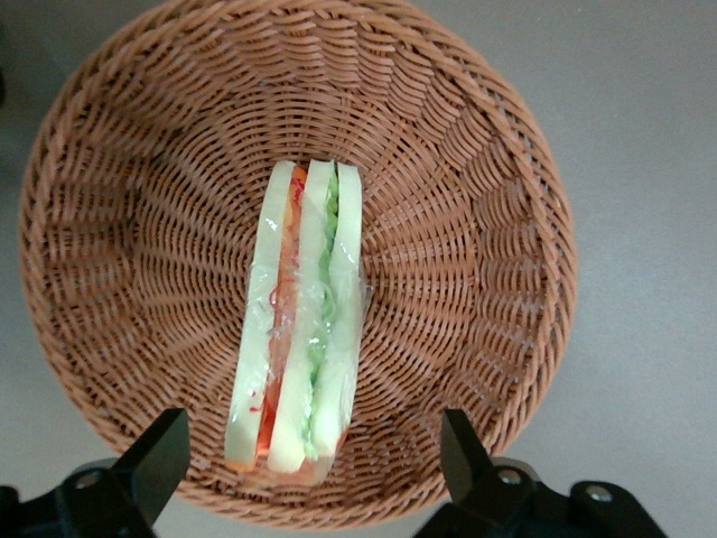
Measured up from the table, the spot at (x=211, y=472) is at 0.042m.
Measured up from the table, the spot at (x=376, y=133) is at 0.016m.
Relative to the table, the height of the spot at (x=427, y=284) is 0.018m.
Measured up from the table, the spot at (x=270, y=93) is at 0.015m.
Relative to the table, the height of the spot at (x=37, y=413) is 0.000m.
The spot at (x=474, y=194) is 0.018m above the table.
